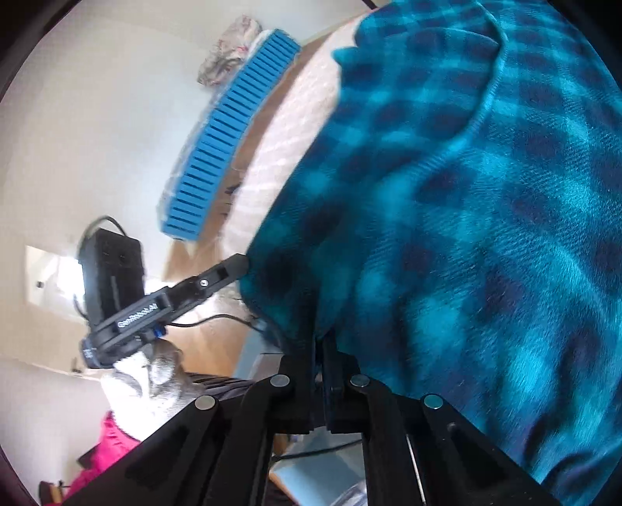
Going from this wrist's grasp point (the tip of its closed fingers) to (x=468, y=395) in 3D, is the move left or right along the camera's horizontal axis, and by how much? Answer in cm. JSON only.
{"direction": "right", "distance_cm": 7.1}

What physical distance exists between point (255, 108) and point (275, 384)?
6.060 ft

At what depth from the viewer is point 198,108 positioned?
1781 millimetres

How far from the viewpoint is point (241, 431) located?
0.05 m

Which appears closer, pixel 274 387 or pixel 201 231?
pixel 274 387

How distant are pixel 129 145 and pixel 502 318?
2.67m

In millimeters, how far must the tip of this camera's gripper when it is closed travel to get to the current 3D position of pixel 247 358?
804

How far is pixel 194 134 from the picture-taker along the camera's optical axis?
154.9cm

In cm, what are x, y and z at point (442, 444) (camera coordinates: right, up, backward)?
(3.5, -4.8, -4.5)

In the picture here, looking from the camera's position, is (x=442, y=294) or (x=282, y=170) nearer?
(x=442, y=294)

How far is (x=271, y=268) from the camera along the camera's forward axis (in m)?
0.18

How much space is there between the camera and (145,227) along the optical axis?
6.601ft

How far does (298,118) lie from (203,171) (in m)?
1.36

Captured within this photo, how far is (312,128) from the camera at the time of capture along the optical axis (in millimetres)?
275

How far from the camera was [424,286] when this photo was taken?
0.362 ft

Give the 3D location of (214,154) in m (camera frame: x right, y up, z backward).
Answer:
(-0.682, 0.785, -1.402)

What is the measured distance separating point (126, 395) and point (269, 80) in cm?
195.2

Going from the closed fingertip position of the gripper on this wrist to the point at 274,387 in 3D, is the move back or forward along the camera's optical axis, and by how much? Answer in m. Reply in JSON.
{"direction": "back", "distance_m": 0.056}

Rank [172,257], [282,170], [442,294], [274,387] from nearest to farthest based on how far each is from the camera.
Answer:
[274,387]
[442,294]
[282,170]
[172,257]

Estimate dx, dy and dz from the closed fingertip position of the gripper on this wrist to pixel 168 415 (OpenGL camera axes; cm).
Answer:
(-15.0, -11.1, -4.7)

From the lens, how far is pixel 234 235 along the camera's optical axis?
369 millimetres

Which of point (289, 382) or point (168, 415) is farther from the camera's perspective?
point (168, 415)

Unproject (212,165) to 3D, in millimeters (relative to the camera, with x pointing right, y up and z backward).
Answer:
(-698, 708, -1424)

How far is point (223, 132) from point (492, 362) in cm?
177.0

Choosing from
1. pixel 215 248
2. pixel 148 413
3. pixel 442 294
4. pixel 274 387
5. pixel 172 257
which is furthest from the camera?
pixel 172 257

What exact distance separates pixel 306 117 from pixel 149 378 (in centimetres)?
37.7

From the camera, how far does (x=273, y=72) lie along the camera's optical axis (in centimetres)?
133.9
